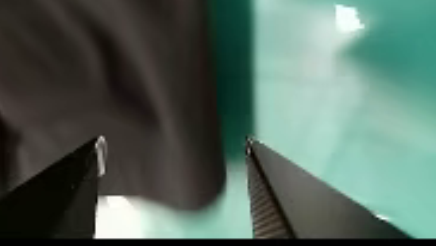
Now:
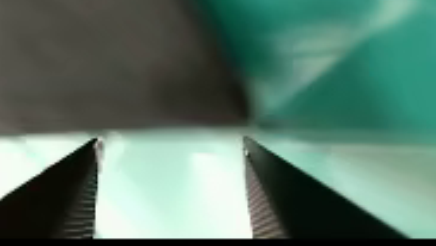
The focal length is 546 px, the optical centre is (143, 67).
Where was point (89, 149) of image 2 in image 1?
on the gripper
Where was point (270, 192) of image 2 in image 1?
on the gripper
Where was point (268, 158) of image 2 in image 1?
on the gripper
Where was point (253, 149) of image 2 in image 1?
on the gripper
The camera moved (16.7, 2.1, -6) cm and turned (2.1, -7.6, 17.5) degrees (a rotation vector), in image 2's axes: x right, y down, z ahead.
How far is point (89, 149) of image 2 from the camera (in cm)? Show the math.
Same point in image 1: it moves with the camera, so can't triangulate
Depth ≈ 15.7 cm
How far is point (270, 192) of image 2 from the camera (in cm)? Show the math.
Same point in image 1: it moves with the camera, so can't triangulate
Depth ≈ 13.3 cm
